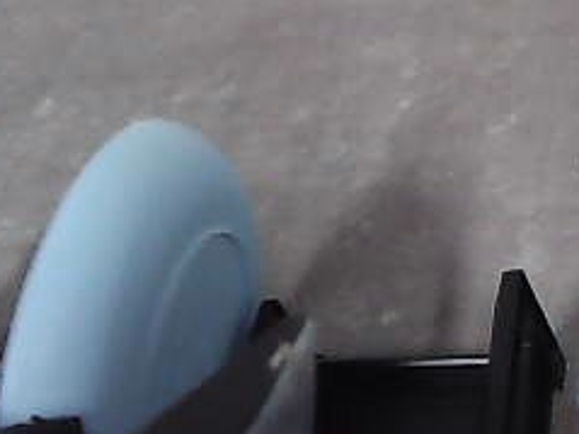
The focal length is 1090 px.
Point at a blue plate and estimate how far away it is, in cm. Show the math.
Position in the image: (132, 282)
Edges: (82, 421), (211, 144)
Span in pixels = √((211 − 82)² + (421 − 144)²) = 306 px
Physical span ≈ 10.6 cm
Distance = focal length × physical span / span in pixels = 1090 × 10.6 / 306 = 37.8 cm
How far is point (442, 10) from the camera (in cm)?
67.1
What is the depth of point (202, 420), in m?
0.10
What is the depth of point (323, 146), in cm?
62.7
